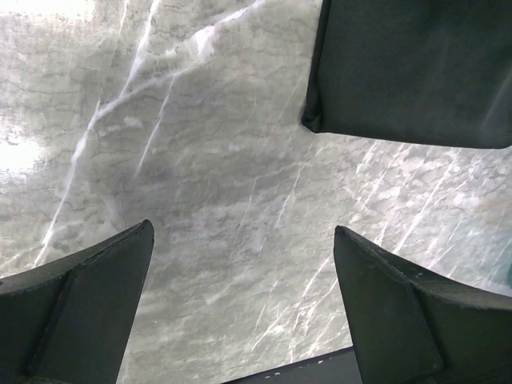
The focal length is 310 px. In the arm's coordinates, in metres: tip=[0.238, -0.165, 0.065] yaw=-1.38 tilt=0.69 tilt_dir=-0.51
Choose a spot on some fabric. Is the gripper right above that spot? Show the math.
Fabric: at (406, 71)
Spot straight below the gripper: (204, 193)
Gap right in the picture ≈ 0.153 m
Gap up in the picture ≈ 0.072 m
Picture right, in the arm's axes = (cos(yaw), sin(yaw)) = (cos(-1.38), sin(-1.38)) = (0.190, -0.982)
Picture up, in the arm's axes = (-sin(yaw), cos(yaw)) = (0.982, 0.190)
Move = gap right × picture right + gap up × picture up = 0.153 × (0.190, -0.982) + 0.072 × (0.982, 0.190) = (0.100, -0.137) m
Goal = tip + move = (0.238, -0.165) + (0.100, -0.137) = (0.338, -0.302) m
Distance to move = √(0.100² + (-0.137)²) = 0.170 m
Lined up (within 0.02 m)? 0.170 ≥ 0.02, so no
